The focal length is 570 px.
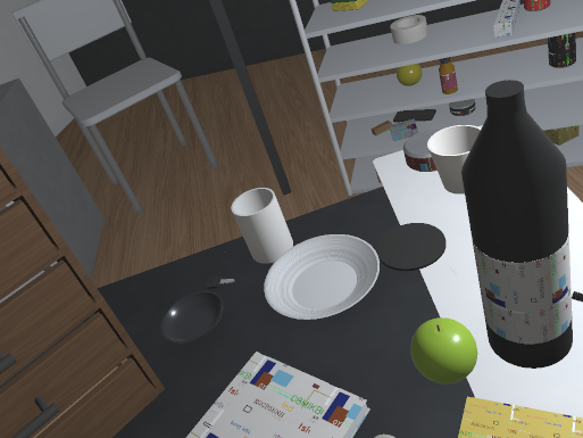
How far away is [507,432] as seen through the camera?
53.6 cm

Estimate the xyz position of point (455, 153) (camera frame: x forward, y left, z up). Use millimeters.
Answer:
(901, -261, 105)

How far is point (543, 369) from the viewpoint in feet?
1.993

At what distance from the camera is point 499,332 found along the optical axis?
1.983ft

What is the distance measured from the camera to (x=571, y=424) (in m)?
0.525

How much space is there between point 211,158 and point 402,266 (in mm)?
1785

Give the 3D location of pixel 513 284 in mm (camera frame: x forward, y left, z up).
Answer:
(545, -211, -63)

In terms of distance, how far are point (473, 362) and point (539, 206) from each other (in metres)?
0.198

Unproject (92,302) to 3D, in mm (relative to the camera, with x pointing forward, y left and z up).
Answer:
(628, 219, -91)

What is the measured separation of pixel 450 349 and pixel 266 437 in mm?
219

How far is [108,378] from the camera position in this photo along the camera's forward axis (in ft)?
2.222

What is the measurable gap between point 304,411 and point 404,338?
0.152m

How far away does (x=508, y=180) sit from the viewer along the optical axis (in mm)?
479

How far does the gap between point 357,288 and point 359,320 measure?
0.051 meters

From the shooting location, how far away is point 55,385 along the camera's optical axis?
62.5 centimetres

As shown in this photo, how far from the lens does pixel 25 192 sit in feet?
1.831

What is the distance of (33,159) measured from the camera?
6.434ft
